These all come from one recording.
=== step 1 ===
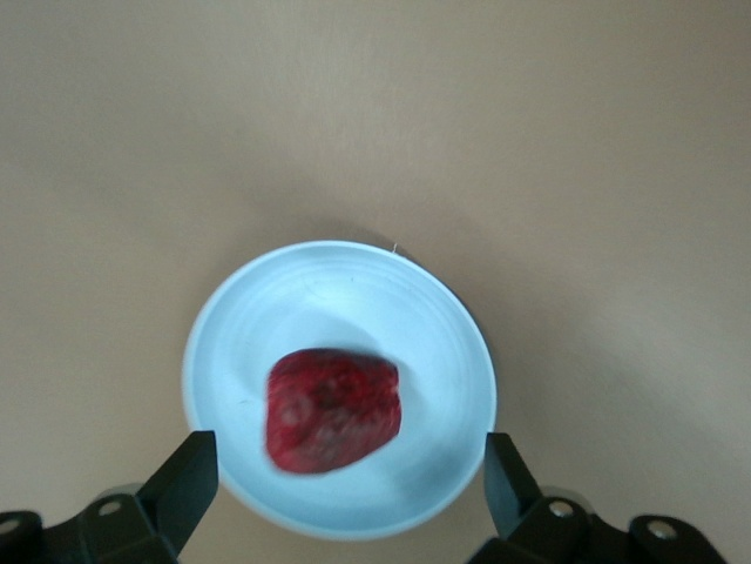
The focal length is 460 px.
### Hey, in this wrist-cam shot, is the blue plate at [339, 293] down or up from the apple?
up

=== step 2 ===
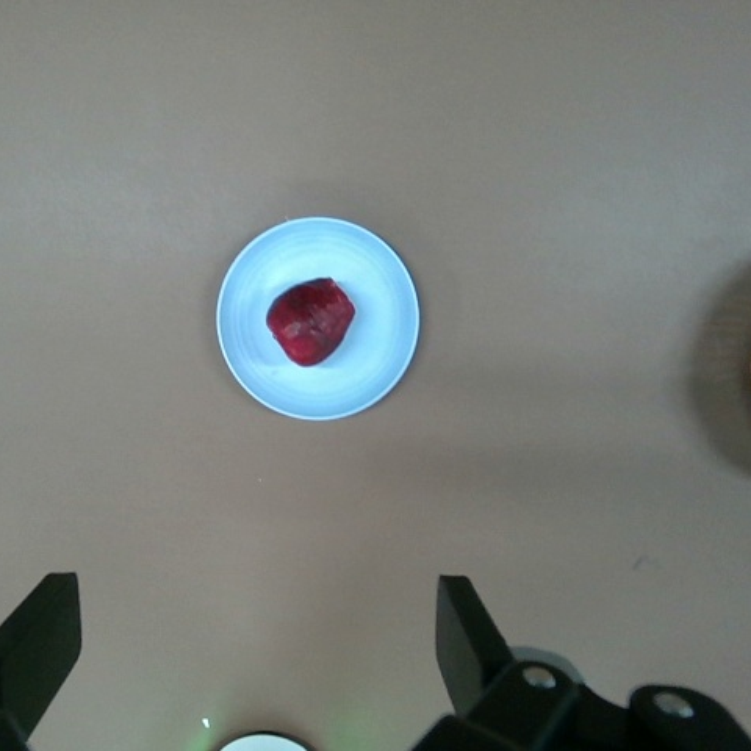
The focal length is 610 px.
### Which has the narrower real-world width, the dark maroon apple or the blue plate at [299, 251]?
dark maroon apple

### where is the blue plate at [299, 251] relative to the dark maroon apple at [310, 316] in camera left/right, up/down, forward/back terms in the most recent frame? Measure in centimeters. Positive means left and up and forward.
1.0, 7.1, 5.4

